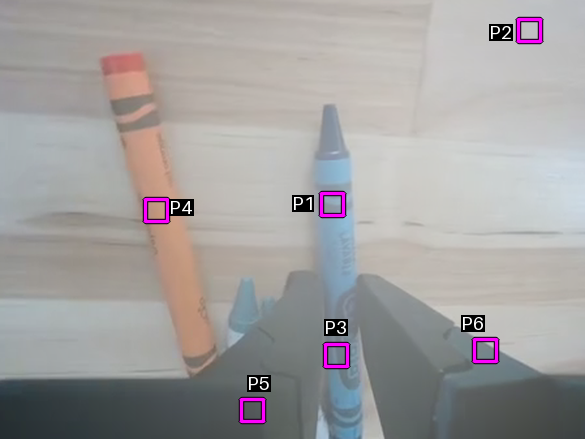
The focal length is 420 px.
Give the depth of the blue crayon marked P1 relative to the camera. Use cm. 9.1cm.
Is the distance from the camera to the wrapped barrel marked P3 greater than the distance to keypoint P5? Yes.
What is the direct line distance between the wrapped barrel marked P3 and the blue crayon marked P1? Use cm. 3.8cm.
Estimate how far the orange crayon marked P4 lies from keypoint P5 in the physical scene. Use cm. 6.6cm.
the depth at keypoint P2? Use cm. 9.3cm.
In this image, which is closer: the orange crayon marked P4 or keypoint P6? Keypoint P6.
